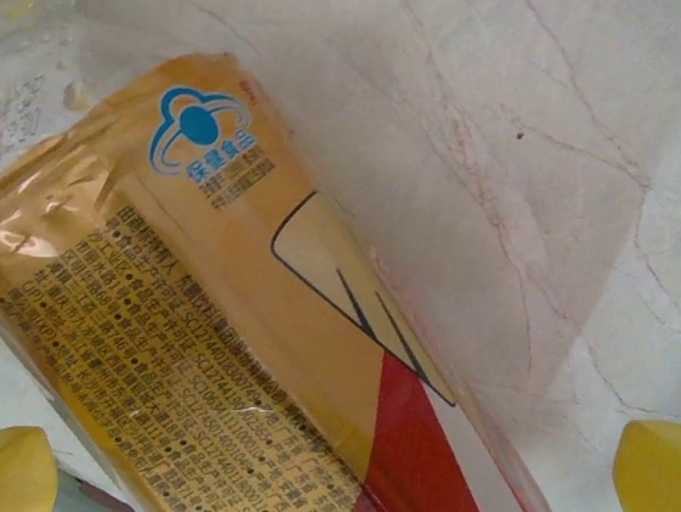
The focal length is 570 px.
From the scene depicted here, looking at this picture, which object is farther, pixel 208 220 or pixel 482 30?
pixel 482 30

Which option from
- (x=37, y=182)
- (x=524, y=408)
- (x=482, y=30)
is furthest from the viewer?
(x=524, y=408)

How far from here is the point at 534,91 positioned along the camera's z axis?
0.133 meters

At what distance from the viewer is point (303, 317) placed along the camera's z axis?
8.7 centimetres

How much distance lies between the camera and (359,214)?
142 millimetres

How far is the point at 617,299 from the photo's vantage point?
151 mm

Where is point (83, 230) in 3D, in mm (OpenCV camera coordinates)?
(-35, -4, 76)

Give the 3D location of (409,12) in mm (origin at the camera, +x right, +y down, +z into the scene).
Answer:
(16, -56, 127)

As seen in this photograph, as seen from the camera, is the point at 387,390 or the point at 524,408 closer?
the point at 387,390

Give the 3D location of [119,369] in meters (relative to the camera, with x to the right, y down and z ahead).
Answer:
(-0.032, 0.017, 0.082)

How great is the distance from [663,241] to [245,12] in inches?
4.65

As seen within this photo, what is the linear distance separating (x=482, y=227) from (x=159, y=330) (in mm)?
90

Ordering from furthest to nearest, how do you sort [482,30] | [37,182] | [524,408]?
[524,408]
[482,30]
[37,182]

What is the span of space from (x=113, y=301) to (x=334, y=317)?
33 millimetres

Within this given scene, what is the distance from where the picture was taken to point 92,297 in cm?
7.9

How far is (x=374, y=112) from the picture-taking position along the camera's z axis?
134mm

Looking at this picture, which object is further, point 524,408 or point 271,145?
point 524,408

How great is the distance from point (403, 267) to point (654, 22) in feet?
0.267

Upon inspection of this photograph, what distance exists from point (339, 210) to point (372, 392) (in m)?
0.033

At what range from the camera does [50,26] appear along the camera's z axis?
92 millimetres

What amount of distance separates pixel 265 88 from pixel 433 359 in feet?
0.240

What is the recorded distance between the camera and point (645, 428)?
8.7cm

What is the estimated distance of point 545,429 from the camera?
0.533 feet
